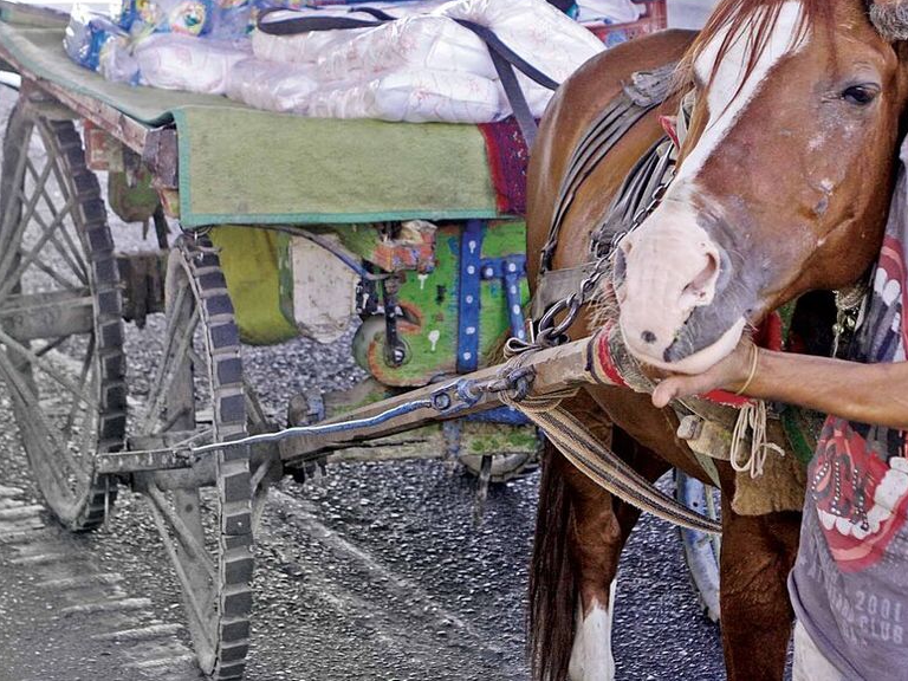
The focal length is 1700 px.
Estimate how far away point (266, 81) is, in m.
4.14
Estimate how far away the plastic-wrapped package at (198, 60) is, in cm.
443.0
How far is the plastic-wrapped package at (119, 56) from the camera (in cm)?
452.3
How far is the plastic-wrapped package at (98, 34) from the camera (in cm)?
478.1
